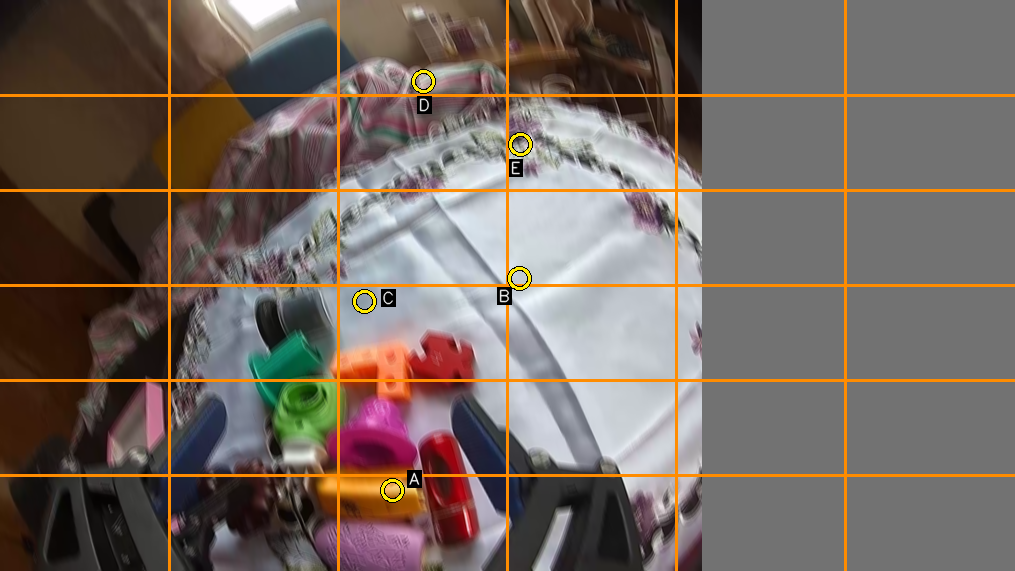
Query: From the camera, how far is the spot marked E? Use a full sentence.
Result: The range from the camera to the spot marked E is 11.9 inches.
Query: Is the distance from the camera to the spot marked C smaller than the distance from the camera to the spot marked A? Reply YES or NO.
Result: NO
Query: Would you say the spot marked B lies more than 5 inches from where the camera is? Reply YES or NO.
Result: YES
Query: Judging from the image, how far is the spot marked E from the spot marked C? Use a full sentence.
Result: The vector from the spot marked E to the spot marked C has a length of 12.0 inches.
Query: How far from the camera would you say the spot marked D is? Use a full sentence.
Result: The camera is separated from the spot marked D by 16.0 inches.
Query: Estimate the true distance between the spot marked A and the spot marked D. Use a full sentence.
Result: Taking depth into account, the spot marked A and the spot marked D are 22.5 inches apart.
